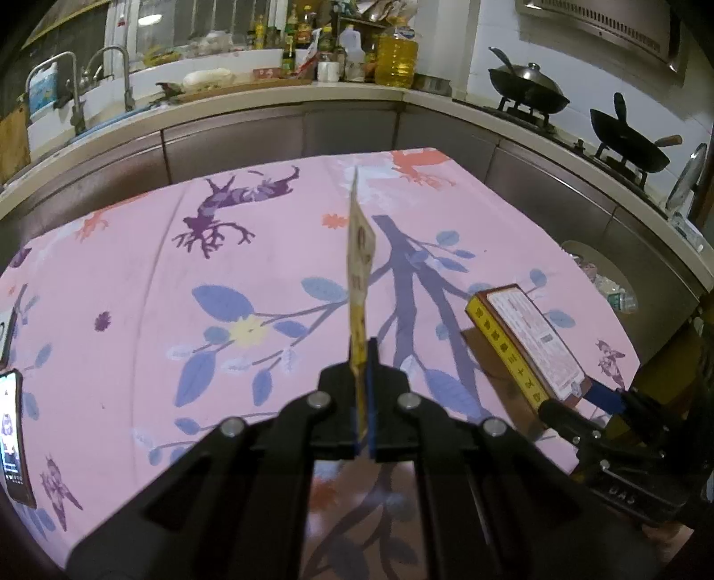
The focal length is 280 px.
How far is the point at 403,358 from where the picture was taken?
21.4 centimetres

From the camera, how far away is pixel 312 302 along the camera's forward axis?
0.240 meters

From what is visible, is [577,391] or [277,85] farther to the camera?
[277,85]

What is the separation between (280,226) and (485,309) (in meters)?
0.238

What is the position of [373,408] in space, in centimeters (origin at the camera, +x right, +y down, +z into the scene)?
(0.4, 4.0, 8.1)

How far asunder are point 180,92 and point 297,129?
0.481 meters

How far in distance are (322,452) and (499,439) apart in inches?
1.99

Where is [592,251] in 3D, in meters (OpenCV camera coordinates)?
(0.510, -0.069, 0.447)

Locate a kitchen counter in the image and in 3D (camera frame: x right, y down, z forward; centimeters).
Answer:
[277, 98], at (-20.9, -45.6, 54.8)

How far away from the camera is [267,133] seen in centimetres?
60.2

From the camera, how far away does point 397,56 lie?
2.713ft

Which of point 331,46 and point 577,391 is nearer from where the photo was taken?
point 577,391

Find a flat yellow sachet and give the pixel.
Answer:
[359, 272]

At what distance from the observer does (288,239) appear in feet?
0.969

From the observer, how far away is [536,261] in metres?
0.326

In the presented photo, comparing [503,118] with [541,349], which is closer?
[541,349]

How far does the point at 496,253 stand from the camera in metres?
0.322

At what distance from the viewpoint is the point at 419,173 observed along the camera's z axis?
46.7cm

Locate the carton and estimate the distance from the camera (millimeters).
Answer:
[527,343], 170 millimeters

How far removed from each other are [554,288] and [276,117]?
27.61 inches

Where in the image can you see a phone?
(11,428)

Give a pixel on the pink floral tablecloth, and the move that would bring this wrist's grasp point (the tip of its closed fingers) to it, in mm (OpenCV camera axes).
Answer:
[133, 277], offset (-255, -40, 99)
